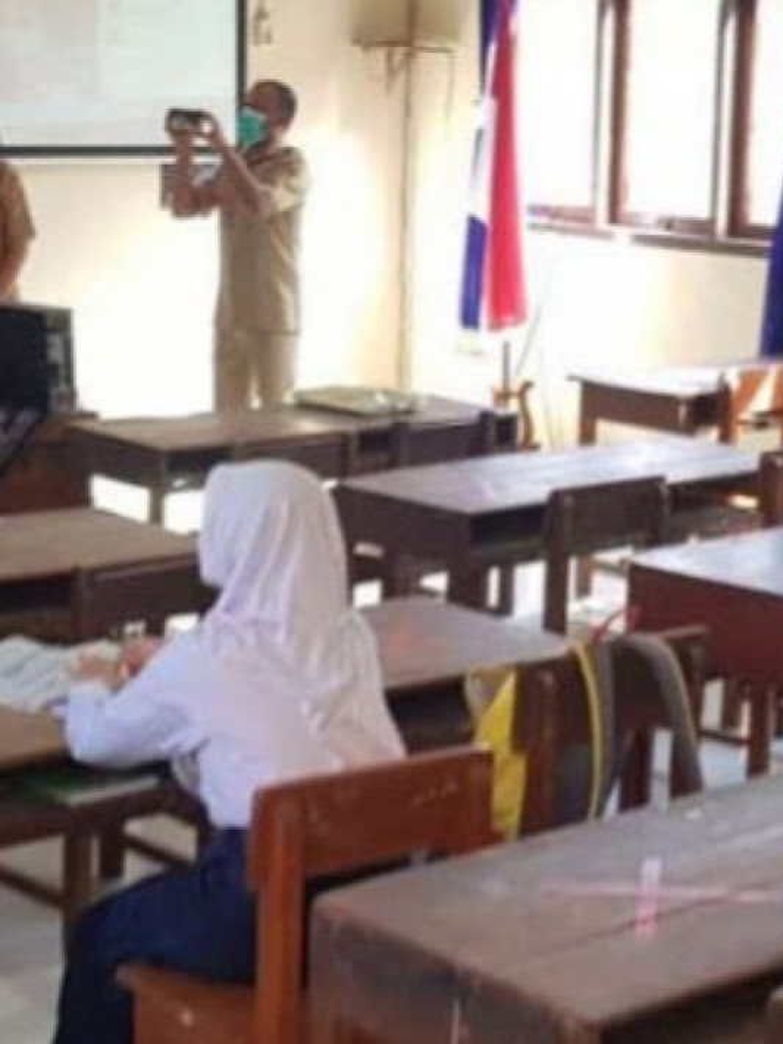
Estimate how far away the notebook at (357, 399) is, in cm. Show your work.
Endpoints: (292, 397), (422, 406)
True size ≈ 36.2 cm
Size in pixels = √((422 - 292)² + (406 - 397)²) = 130 px
Focal length ≈ 2530 px
Distance from the camera = focal length · true size / size in pixels = 2530 · 36.2 / 130 = 704.5 cm
